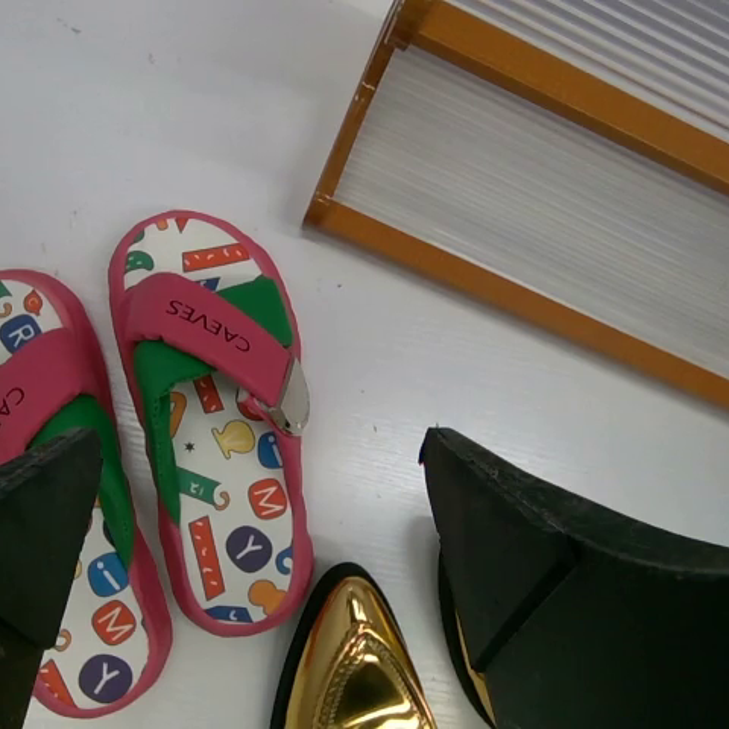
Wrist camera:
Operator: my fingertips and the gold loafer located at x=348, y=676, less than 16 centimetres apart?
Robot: no
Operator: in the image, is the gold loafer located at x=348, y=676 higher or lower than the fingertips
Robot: lower
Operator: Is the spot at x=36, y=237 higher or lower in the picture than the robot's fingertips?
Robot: higher
